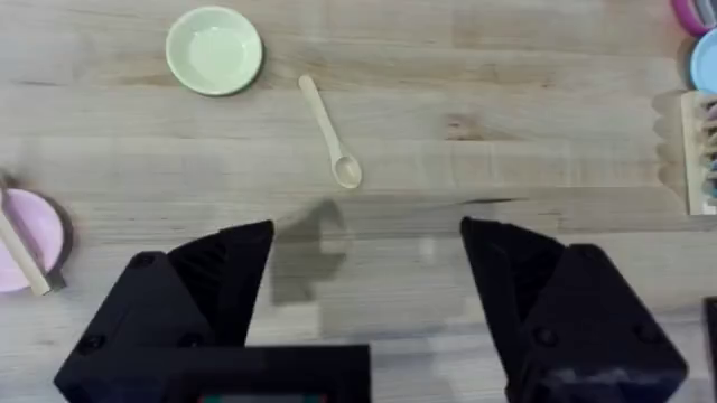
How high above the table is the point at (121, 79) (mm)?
Its height is 0 mm.
